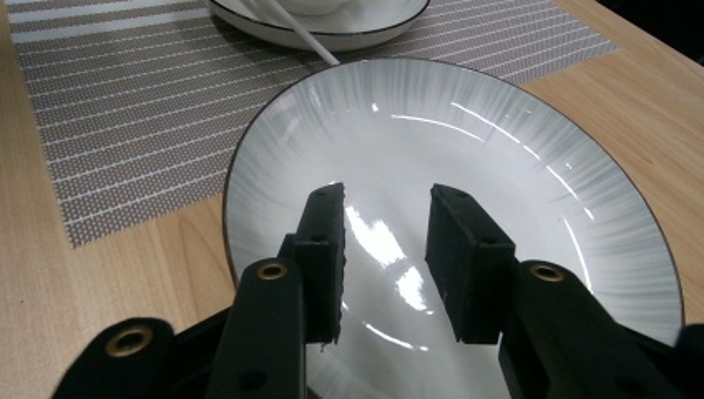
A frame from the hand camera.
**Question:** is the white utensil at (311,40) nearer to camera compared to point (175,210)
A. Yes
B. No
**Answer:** B. No

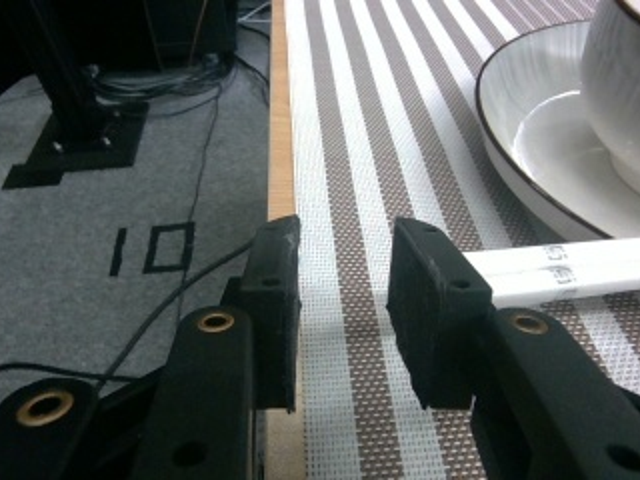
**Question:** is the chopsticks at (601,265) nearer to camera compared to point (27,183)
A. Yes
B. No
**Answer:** A. Yes

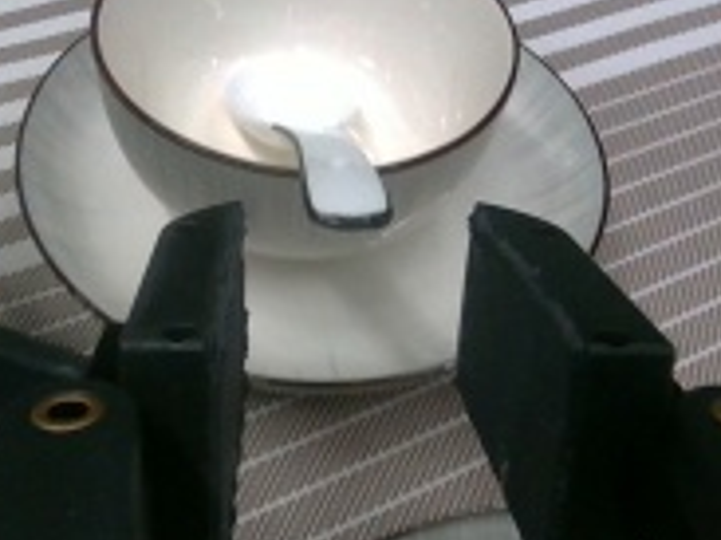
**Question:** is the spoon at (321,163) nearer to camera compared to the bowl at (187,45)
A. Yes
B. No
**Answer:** A. Yes

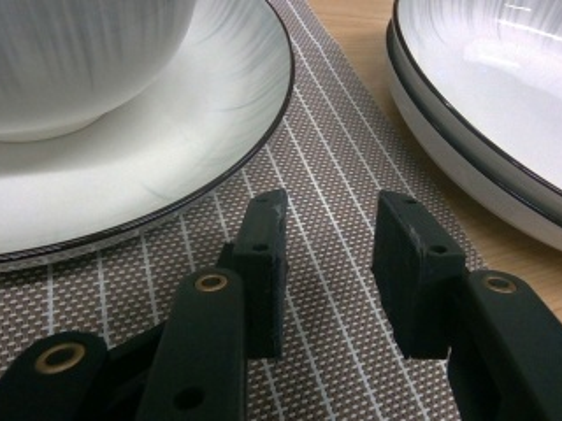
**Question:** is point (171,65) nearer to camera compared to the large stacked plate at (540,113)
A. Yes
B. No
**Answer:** A. Yes

